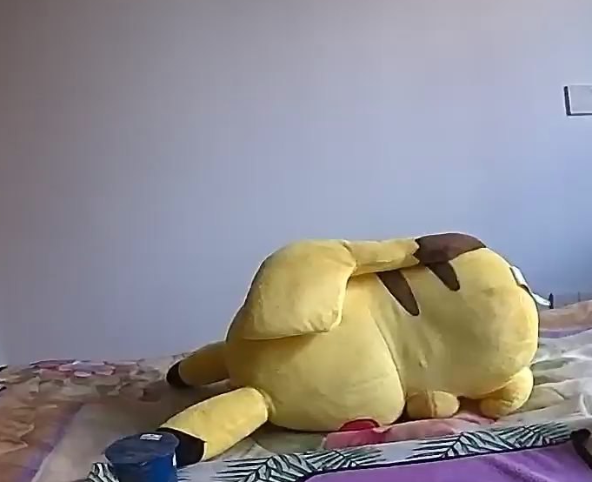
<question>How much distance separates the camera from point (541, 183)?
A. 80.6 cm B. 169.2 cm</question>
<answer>B. 169.2 cm</answer>
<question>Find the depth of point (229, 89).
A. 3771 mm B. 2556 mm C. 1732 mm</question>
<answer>C. 1732 mm</answer>
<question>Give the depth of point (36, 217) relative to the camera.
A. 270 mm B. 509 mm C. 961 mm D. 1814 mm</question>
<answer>D. 1814 mm</answer>
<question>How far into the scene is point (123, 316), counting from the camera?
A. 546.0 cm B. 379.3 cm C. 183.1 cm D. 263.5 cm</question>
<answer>C. 183.1 cm</answer>
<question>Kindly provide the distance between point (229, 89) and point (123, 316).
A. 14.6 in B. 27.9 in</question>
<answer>B. 27.9 in</answer>
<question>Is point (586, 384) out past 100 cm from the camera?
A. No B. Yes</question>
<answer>A. No</answer>
